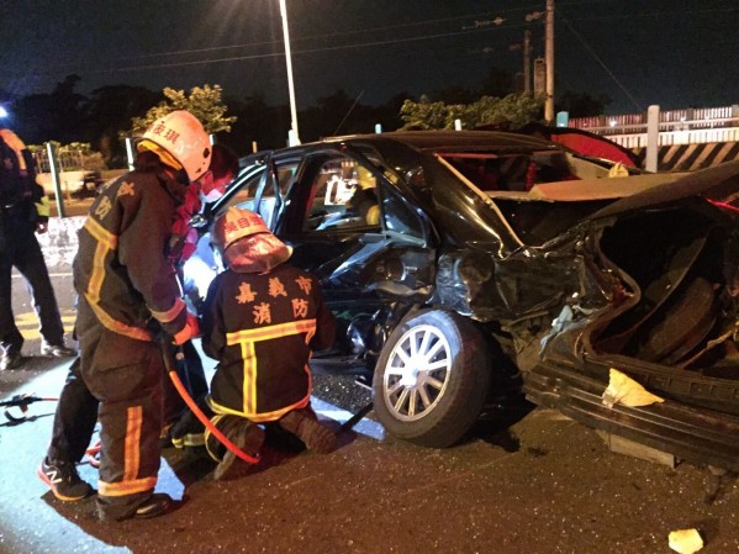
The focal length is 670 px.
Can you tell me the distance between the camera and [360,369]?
12.8 feet

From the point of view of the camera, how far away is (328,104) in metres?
48.4

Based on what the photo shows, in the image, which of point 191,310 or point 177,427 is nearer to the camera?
point 177,427

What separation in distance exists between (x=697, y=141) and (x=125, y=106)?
35.7 m

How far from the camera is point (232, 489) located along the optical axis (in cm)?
316

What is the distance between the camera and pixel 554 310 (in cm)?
294

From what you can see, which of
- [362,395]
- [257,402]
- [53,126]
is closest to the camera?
[257,402]

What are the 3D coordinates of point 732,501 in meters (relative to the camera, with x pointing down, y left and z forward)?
(0.91, -1.47, 2.72)

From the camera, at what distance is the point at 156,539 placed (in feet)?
9.10

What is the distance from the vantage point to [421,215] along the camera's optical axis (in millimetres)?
3418

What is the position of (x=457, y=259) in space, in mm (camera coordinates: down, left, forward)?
(-82, -414, 3171)

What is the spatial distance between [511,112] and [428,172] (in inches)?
676

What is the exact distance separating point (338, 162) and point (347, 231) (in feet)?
1.96

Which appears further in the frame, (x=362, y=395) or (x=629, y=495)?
(x=362, y=395)

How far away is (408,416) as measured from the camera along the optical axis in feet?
10.9

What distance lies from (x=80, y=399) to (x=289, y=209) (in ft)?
5.71

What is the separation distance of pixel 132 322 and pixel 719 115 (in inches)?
684

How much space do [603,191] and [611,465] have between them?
1.27 m

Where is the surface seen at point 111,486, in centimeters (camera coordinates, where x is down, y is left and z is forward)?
(90, 111, 288)

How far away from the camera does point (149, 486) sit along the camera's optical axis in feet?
9.67

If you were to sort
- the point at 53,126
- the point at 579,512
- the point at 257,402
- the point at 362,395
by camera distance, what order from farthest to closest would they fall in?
the point at 53,126, the point at 362,395, the point at 257,402, the point at 579,512

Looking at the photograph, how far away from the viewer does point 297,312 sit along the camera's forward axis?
3297mm

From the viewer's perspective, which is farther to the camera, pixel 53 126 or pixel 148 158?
pixel 53 126
